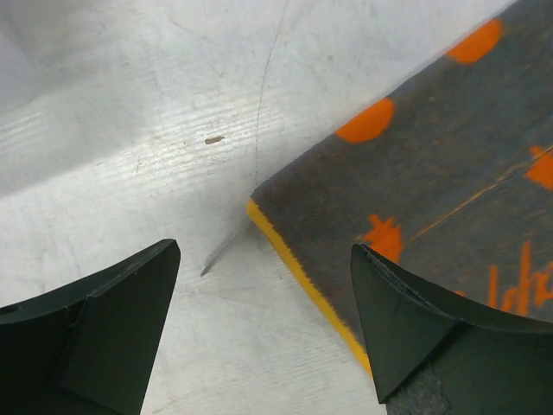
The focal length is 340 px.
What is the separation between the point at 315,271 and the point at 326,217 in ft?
0.12

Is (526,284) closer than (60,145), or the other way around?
(60,145)

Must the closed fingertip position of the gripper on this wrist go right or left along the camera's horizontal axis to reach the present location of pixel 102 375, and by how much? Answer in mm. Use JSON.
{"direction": "left", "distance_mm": 39}

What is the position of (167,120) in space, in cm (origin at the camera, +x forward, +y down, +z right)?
(21.5, -5.8, -6.8)

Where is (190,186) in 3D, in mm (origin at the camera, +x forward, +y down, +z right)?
(223, -16, -55)

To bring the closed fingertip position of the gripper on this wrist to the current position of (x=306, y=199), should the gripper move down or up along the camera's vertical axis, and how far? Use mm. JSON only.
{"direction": "up", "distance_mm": 25}

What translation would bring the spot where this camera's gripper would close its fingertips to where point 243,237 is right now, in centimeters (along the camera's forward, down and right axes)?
(8.1, 0.0, -1.6)

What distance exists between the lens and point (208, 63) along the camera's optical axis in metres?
0.21

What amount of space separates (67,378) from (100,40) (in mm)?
202

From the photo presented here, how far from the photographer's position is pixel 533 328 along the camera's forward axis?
64 millimetres

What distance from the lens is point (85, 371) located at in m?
0.08

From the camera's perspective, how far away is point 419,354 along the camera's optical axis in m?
0.08

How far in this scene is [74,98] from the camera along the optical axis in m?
0.21

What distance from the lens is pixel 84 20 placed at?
201 mm

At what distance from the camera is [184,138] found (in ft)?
0.71

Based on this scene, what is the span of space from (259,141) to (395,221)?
106mm

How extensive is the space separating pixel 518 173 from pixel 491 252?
58 millimetres

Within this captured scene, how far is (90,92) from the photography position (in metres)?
0.21

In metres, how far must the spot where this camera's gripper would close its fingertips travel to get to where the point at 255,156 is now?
0.09

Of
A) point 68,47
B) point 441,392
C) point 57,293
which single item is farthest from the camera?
point 68,47

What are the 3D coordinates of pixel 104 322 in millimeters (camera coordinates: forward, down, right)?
(86, 29, -44)

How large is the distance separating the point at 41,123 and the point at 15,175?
3.8 cm

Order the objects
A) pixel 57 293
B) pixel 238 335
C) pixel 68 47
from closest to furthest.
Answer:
pixel 57 293 → pixel 68 47 → pixel 238 335

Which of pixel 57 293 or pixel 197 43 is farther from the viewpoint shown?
pixel 197 43

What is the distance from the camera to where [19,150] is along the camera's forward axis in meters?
0.21

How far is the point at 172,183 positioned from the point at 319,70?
4.70 inches

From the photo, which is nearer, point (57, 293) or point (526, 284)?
point (57, 293)
